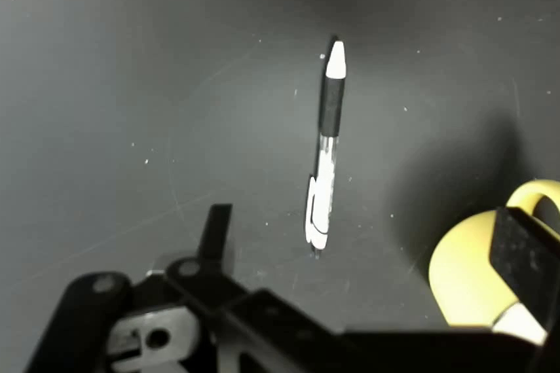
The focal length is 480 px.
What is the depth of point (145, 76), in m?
0.270
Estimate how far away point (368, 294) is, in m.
0.340
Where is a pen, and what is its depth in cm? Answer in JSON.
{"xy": [321, 182], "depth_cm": 30.2}
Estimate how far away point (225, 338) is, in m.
0.093
